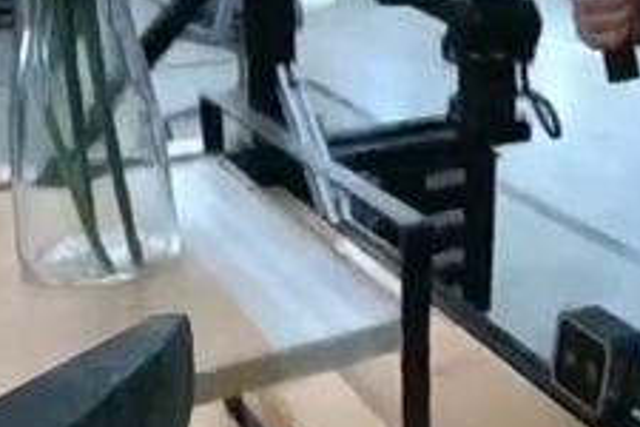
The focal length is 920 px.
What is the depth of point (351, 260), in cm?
34.1
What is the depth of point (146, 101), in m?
0.333
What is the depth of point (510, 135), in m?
0.969
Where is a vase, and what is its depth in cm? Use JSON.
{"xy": [98, 232], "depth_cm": 32.6}
